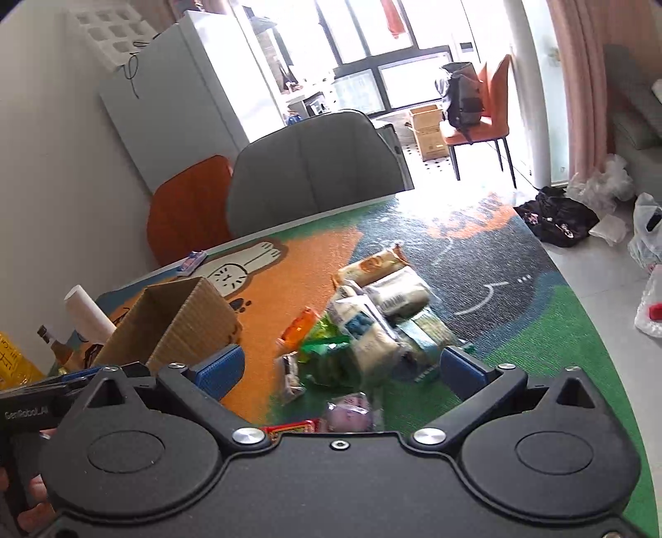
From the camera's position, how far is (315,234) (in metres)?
0.564

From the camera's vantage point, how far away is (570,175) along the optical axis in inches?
55.80

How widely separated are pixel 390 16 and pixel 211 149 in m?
1.977

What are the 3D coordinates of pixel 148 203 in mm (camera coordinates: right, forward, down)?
(-826, 1125, -306)

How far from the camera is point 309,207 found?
812 millimetres

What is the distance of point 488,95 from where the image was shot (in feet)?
4.838

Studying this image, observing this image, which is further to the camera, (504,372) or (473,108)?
(473,108)

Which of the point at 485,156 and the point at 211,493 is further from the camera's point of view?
the point at 485,156

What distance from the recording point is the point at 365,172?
27.86 inches

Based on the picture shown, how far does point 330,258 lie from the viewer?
487 millimetres

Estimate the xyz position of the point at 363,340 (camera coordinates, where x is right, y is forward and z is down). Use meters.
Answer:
(0.023, 0.292, 0.064)

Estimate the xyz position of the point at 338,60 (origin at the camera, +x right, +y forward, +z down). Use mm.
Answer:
(-17, 2559, -2134)

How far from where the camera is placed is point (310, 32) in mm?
2383

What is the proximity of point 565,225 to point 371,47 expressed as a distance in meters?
2.466

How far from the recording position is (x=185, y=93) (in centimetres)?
85.5

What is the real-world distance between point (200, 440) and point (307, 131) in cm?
80.9

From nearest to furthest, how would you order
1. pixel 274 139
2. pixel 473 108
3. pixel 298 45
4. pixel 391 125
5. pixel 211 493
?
pixel 211 493
pixel 274 139
pixel 391 125
pixel 473 108
pixel 298 45

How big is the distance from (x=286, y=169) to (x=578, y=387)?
810 mm

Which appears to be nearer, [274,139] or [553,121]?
[274,139]

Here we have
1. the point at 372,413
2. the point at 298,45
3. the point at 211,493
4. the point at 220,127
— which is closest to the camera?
the point at 211,493

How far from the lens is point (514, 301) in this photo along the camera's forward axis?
0.982 ft

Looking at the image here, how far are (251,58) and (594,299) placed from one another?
1.829 m

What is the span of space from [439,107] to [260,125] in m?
1.893
